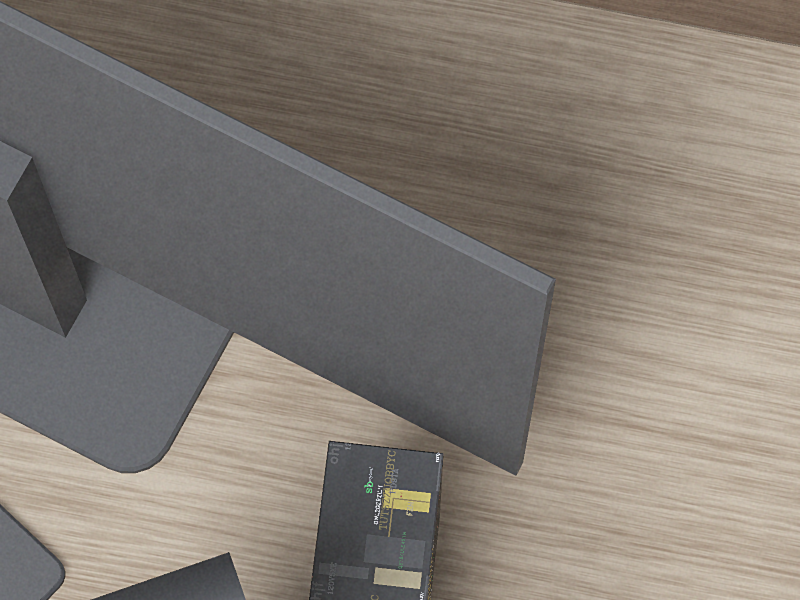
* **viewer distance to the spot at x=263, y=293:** 5 feet.
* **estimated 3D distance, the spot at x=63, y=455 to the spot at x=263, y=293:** 1 foot.
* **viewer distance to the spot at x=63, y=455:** 6 feet.
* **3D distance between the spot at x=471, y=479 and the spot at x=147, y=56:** 1 foot.
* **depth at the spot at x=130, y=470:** 6 feet.
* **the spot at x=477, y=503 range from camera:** 6 feet.
